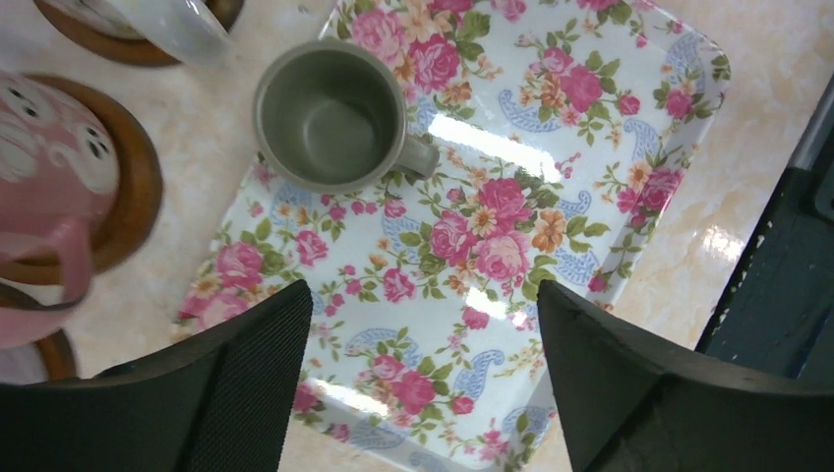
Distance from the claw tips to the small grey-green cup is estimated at 0.115 metres.
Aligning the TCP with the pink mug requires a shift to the left.
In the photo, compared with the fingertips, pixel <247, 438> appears lower.
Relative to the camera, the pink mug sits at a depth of 0.174 metres.
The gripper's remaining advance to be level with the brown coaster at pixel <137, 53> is 0.131 metres.
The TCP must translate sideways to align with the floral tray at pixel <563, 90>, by 0.080 metres right.
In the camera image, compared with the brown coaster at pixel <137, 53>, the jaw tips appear lower.
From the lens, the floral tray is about 0.246 metres away.
